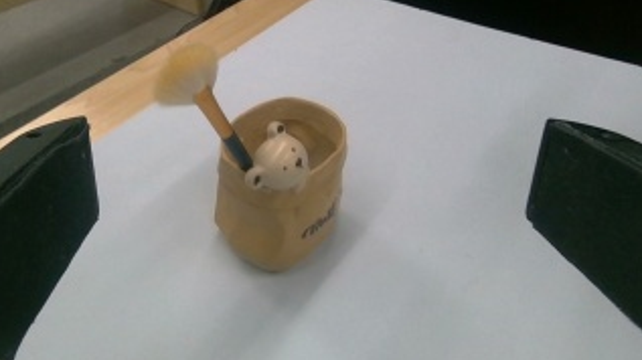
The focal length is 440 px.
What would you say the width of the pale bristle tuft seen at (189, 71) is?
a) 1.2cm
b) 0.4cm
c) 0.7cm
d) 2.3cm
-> d) 2.3cm
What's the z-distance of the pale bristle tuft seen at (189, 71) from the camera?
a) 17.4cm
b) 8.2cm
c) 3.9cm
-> a) 17.4cm
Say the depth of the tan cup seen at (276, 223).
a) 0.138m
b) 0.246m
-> b) 0.246m
